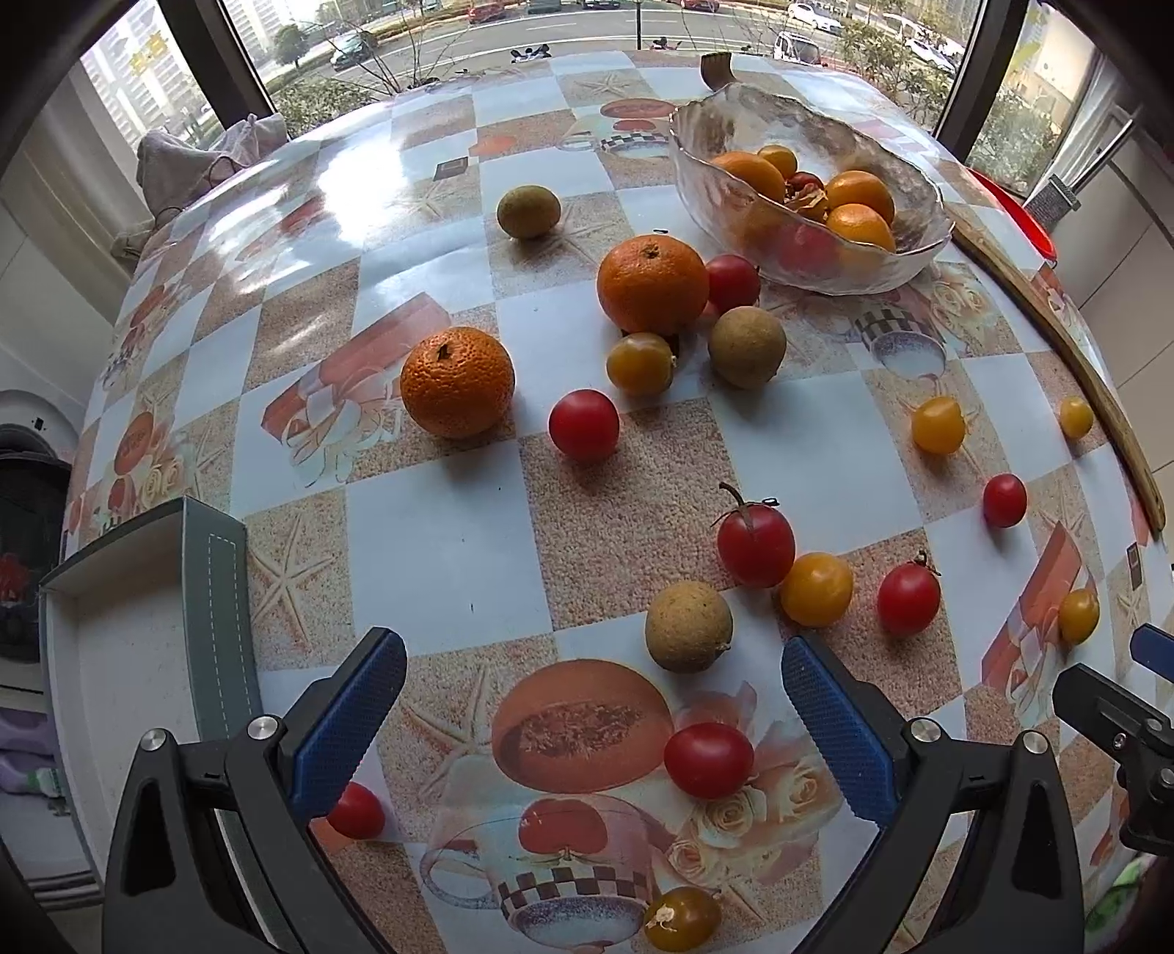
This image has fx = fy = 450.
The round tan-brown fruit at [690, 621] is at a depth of 10cm.
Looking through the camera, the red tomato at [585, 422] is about 13cm away.
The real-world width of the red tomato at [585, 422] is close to 2cm.
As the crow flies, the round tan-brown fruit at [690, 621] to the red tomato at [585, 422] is 6cm.
